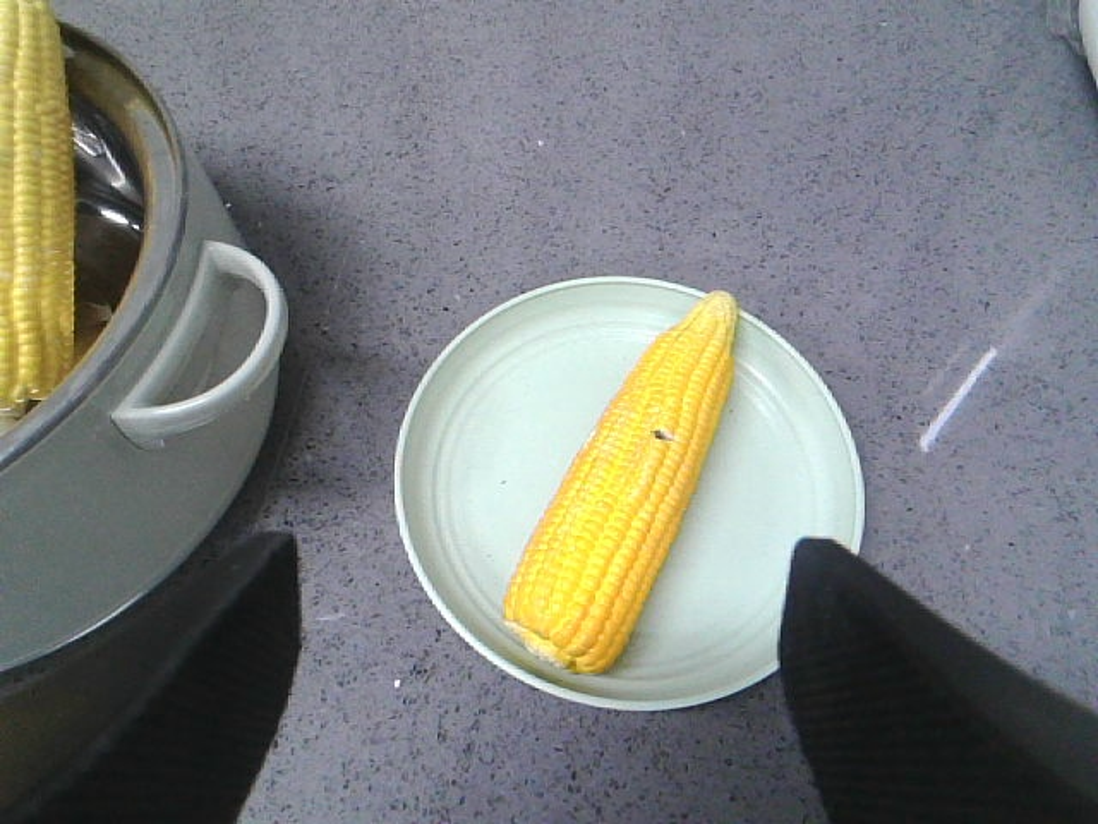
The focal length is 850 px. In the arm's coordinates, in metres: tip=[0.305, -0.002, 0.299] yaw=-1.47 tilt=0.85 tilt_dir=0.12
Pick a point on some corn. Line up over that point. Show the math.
Corn: pixel (608, 527)
Spot straight below the gripper: (546, 746)
Offset right in the picture ~ 0.022 m
Offset up in the picture ~ 0.072 m
Picture right, in the arm's axes = (cos(yaw), sin(yaw)) = (cos(-1.47), sin(-1.47)) = (0.101, -0.995)
Picture up, in the arm's axes = (-sin(yaw), cos(yaw)) = (0.995, 0.101)
Move = offset right * picture right + offset up * picture up = 0.022 * (0.101, -0.995) + 0.072 * (0.995, 0.101) = (0.074, -0.015) m
Goal = tip + move = (0.305, -0.002) + (0.074, -0.015) = (0.379, -0.017) m
Distance to move = sqrt(0.074**2 + (-0.015)**2) = 0.076 m
Lined up to begin with (within 0.02 m)? 0.076 >= 0.02, so no
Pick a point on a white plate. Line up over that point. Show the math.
White plate: pixel (508, 402)
Spot straight below the gripper: (546, 746)
Offset right in the picture ~ -0.018 m
Offset up in the picture ~ 0.147 m
Picture right, in the arm's axes = (cos(yaw), sin(yaw)) = (cos(-1.47), sin(-1.47)) = (0.101, -0.995)
Picture up, in the arm's axes = (-sin(yaw), cos(yaw)) = (0.995, 0.101)
Move = offset right * picture right + offset up * picture up = -0.018 * (0.101, -0.995) + 0.147 * (0.995, 0.101) = (0.144, 0.033) m
Goal = tip + move = (0.305, -0.002) + (0.144, 0.033) = (0.449, 0.031) m
Distance to move = sqrt(0.144**2 + 0.033**2) = 0.148 m
Lined up to begin with (within 0.02 m)? 0.148 >= 0.02, so no
